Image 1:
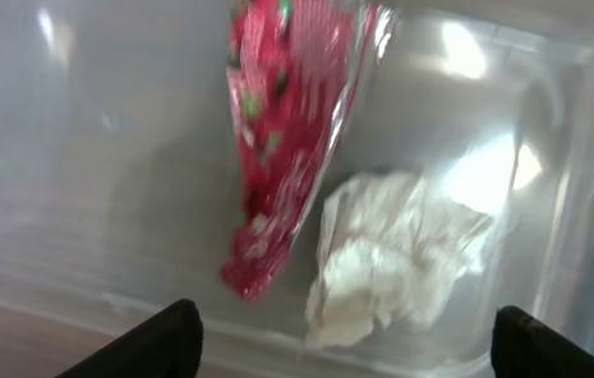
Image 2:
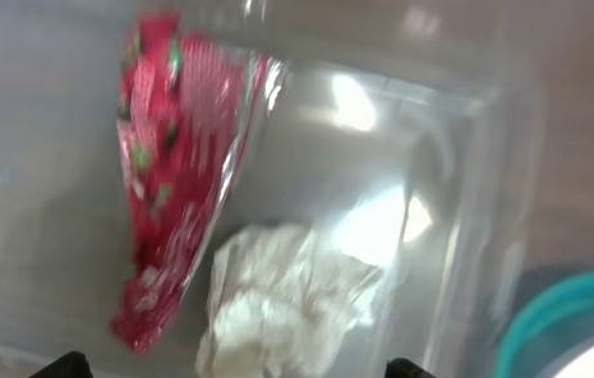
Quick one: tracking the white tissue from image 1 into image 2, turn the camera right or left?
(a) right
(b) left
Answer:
b
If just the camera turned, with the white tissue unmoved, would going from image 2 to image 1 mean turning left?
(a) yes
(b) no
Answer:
a
